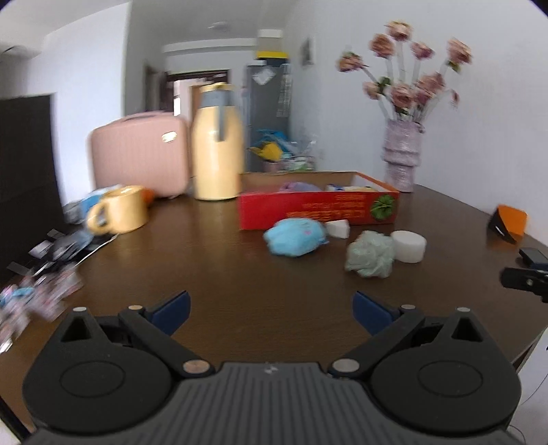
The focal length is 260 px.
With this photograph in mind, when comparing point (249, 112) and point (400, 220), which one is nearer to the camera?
point (400, 220)

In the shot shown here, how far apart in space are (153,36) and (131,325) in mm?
4492

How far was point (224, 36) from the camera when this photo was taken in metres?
3.505

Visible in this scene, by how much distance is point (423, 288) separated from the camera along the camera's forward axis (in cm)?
28.8

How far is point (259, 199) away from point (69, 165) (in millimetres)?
3139

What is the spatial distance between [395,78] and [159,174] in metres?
1.122

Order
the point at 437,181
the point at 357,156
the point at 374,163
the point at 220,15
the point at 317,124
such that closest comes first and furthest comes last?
1. the point at 437,181
2. the point at 374,163
3. the point at 357,156
4. the point at 317,124
5. the point at 220,15

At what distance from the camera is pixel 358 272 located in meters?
0.328

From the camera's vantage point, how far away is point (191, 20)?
2653 millimetres

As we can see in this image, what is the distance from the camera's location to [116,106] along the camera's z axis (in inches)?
87.64

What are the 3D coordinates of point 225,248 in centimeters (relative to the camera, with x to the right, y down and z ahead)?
(-7.5, 3.1, 40.7)

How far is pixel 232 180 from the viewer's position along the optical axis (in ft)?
2.157

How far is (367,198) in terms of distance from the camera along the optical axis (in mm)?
473

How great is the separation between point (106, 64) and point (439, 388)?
3.324 metres

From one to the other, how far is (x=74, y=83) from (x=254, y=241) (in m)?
3.263

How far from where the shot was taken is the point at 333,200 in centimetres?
46.6

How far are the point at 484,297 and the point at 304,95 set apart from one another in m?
2.612

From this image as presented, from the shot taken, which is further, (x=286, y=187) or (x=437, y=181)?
(x=437, y=181)

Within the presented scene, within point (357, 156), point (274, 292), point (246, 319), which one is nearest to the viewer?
point (246, 319)

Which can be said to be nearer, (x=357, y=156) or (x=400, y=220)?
(x=400, y=220)

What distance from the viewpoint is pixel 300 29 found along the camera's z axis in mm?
2217

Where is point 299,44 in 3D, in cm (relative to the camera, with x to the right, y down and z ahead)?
(31.0, -206.6, 231.8)

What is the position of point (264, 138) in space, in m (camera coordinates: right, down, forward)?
(-0.095, -1.079, 2.947)
